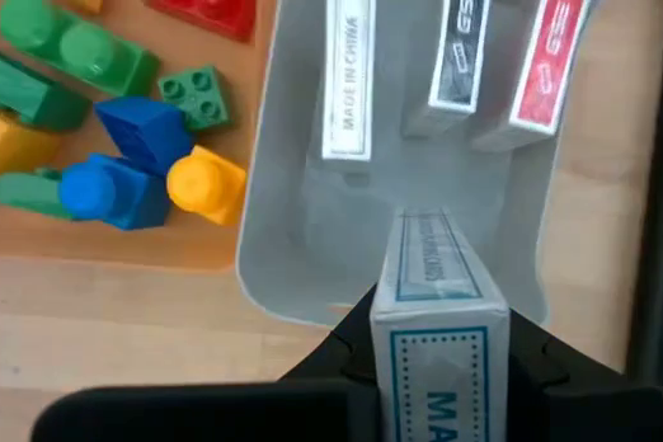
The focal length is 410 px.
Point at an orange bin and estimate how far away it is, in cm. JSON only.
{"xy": [191, 245], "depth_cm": 24.7}
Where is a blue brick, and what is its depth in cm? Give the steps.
Pixel: (112, 194)
Opposite edges: (108, 223), (124, 159)
Apparent size = sqrt((124 - 108)^2 + (223 - 159)^2) = 66 px
Actual size ≈ 3.4 cm
Depth = focal length * actual size / apparent size = 410 * 3.4 / 66 = 21.1 cm
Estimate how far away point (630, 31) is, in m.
0.26
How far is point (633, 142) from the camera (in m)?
0.26
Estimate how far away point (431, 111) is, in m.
0.17
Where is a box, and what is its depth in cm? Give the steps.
Pixel: (440, 311)
Opposite edges: (372, 333), (508, 333)
Apparent size = 508 - 372 = 136 px
Actual size ≈ 1.9 cm
Depth = focal length * actual size / apparent size = 410 * 1.9 / 136 = 5.7 cm
